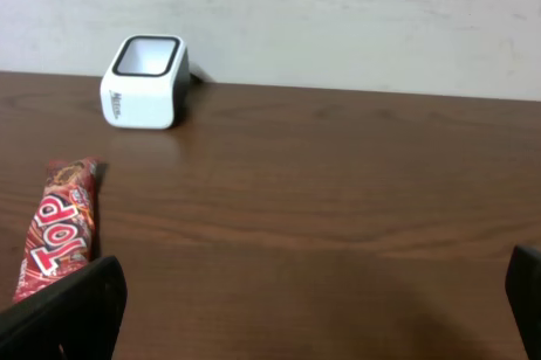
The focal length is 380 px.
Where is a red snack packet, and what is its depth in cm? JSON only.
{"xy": [62, 226], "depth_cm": 30.3}
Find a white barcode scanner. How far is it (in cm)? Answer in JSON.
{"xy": [145, 78], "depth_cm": 45.7}
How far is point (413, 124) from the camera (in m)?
0.521
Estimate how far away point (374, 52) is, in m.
0.581
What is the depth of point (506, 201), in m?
0.385
